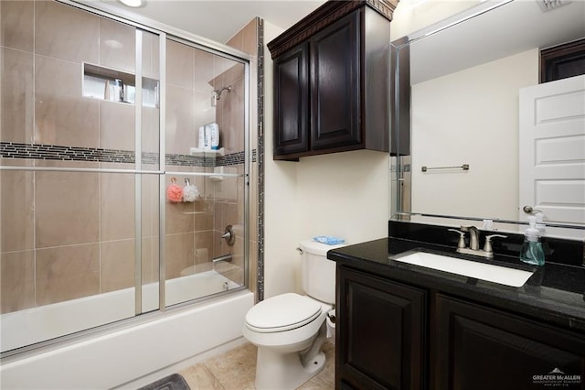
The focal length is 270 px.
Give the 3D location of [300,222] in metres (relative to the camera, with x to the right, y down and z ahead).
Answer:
(0.07, 0.24, 2.25)

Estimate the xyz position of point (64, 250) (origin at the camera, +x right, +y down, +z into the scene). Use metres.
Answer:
(-1.66, 0.40, 1.93)

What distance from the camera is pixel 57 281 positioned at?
191 cm

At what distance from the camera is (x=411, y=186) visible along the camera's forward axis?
1.52m

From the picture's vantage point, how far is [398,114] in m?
1.55

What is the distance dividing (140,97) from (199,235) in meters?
1.18

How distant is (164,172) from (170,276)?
786mm

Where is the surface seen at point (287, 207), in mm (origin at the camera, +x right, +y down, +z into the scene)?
(-42, 102, 2189)

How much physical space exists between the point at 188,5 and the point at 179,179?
1254mm

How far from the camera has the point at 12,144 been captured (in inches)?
67.6

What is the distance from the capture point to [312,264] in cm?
175

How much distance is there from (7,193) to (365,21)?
2378mm

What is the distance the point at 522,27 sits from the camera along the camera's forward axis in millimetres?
1156

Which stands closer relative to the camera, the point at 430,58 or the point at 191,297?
the point at 430,58

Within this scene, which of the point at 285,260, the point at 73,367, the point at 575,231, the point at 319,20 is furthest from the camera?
the point at 285,260

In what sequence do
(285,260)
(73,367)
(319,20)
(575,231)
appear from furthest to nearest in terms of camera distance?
(285,260)
(319,20)
(73,367)
(575,231)

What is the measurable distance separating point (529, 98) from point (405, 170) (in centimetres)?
61

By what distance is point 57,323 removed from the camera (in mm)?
1636

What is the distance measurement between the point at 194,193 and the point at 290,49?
135cm

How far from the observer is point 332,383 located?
1.60 m

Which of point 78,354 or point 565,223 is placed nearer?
point 565,223

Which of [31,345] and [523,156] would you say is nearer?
[523,156]

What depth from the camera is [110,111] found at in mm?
2049
